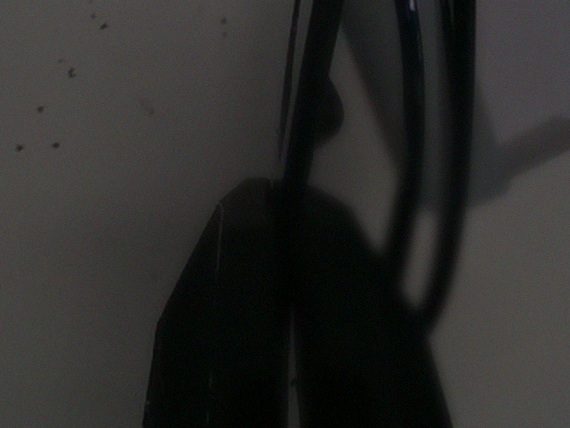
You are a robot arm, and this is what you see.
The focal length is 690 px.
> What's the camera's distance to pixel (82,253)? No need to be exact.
Depth: 20 cm.
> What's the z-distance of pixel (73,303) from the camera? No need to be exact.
Estimated at 20 cm.
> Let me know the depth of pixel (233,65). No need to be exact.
Approximately 20 cm.
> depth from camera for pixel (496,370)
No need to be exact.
The depth is 26 cm.
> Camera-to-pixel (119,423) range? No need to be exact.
The depth is 22 cm.
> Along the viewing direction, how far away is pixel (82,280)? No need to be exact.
About 20 cm from the camera.
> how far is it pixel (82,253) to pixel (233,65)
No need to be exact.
approx 7 cm
